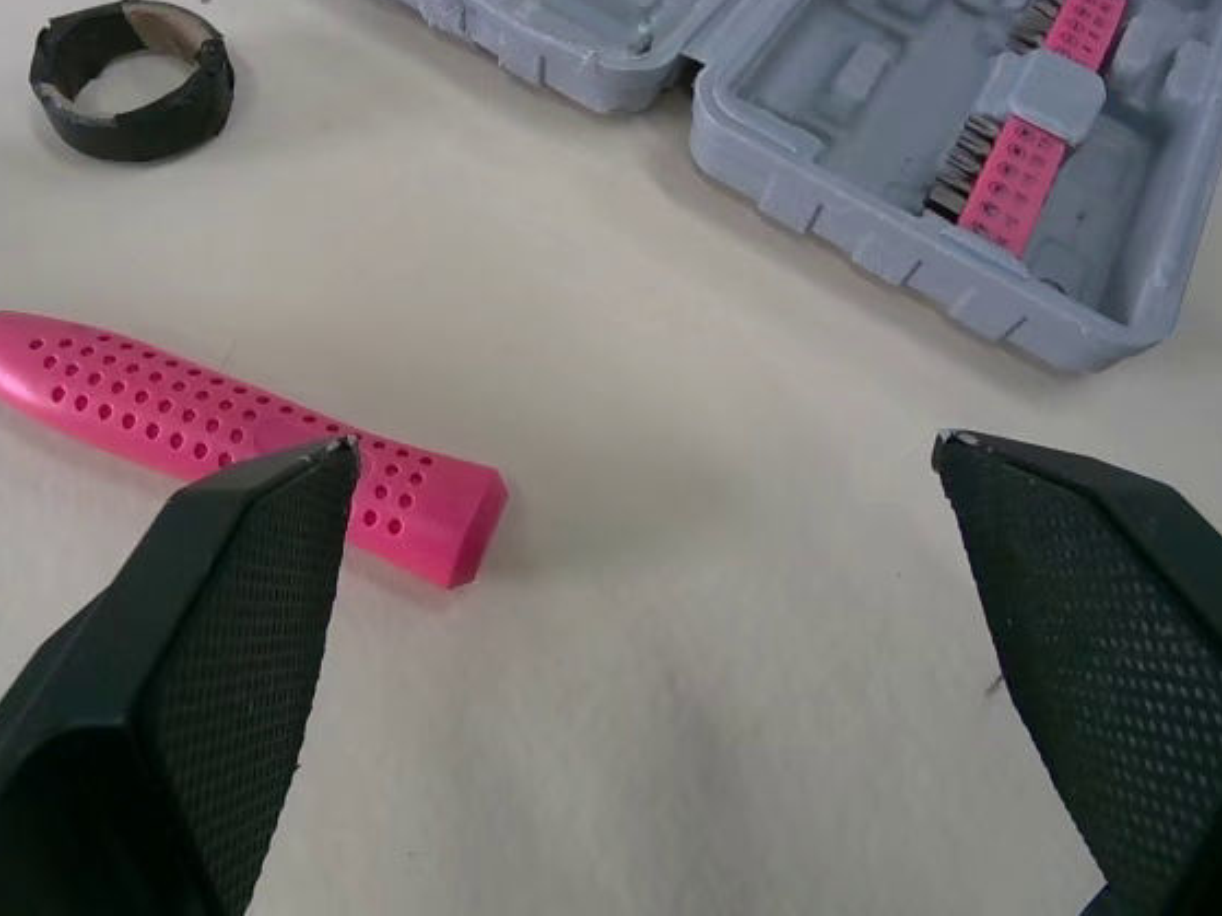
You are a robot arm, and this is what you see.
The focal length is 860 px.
The width of the black tape roll at 88,40 is 4.3 centimetres.
